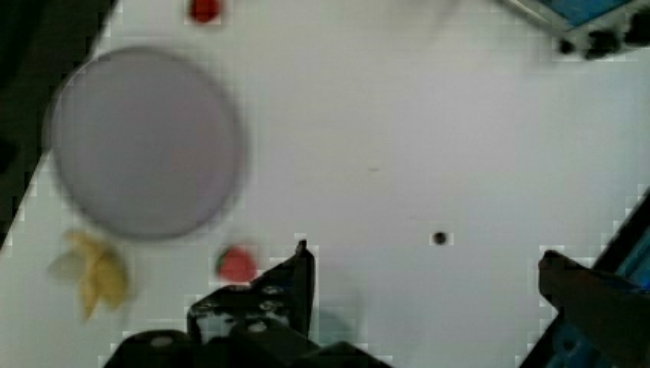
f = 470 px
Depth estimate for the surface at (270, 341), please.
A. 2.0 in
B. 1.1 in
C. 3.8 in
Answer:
C.
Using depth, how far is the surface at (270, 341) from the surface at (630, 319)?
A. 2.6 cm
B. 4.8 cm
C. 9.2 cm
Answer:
C.
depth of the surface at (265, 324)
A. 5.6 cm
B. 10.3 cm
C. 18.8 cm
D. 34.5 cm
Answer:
B.
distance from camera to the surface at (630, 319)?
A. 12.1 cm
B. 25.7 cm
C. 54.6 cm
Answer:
A.
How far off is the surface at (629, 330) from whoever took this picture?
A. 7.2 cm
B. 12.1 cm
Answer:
B.
